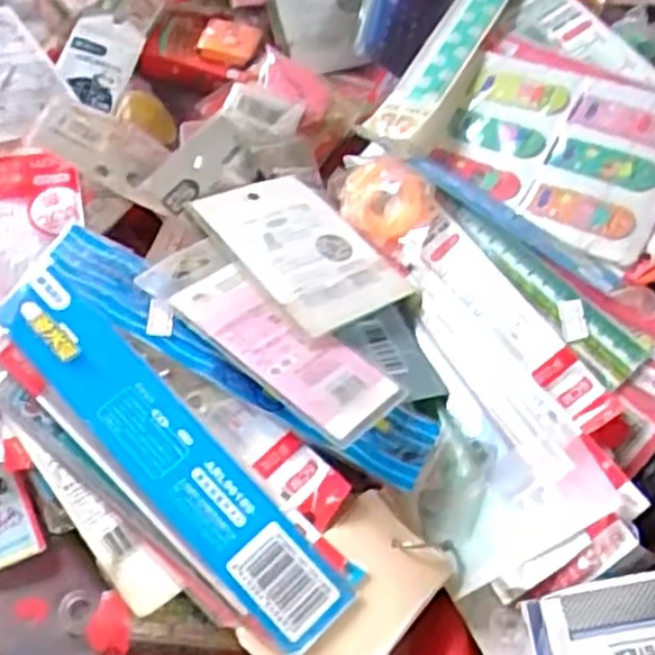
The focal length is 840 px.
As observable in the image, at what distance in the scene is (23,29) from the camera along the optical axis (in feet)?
1.80

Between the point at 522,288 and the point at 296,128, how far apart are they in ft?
0.69

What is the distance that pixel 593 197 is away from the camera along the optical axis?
50.1 cm

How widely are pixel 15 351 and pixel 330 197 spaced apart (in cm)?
22.3

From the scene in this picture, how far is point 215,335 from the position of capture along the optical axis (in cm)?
42.7

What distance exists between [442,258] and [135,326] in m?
0.18

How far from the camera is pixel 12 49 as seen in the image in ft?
1.76

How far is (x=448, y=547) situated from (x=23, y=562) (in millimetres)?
204

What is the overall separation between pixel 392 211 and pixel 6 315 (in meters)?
0.23

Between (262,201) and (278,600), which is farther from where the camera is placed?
(262,201)

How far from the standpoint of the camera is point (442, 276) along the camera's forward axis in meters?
0.48

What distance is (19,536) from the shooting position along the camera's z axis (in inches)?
15.81

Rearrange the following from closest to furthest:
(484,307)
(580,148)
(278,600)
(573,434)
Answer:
(278,600)
(573,434)
(484,307)
(580,148)

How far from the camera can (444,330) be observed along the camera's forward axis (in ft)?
1.55

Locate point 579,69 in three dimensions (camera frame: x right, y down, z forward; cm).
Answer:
(16.4, -16.8, 54.8)

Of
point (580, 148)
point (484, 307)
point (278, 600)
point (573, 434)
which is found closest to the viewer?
point (278, 600)

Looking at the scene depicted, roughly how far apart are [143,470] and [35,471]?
54 mm

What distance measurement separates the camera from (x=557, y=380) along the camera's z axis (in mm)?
441

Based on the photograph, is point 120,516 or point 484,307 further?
point 484,307

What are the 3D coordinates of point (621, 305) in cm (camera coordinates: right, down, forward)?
(15.6, -1.2, 44.8)

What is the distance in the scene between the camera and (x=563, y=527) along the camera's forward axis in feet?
1.29

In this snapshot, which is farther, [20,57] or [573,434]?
[20,57]

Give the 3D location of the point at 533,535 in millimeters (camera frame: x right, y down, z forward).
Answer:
(96, 97, 396)
